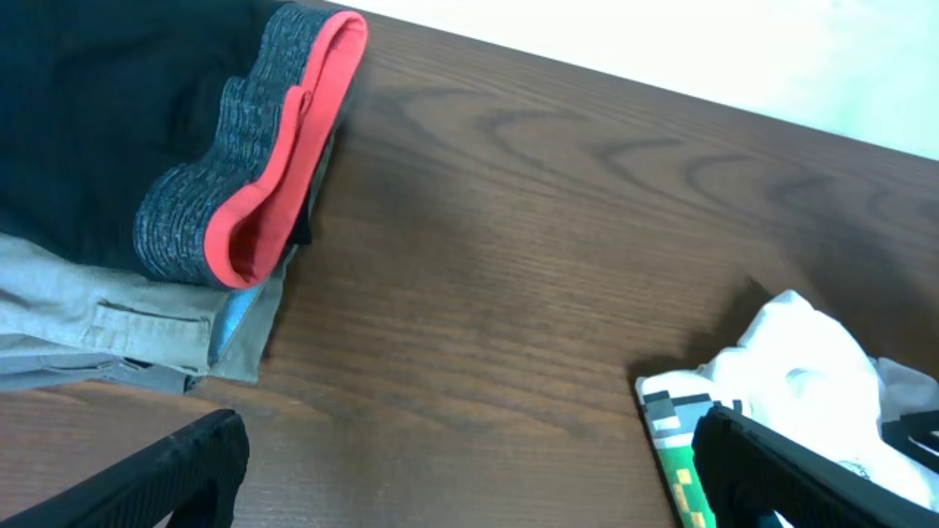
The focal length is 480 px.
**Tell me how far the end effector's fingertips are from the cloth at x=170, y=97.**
27.4 cm

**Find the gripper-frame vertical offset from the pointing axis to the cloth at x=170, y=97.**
up by 4.0 cm

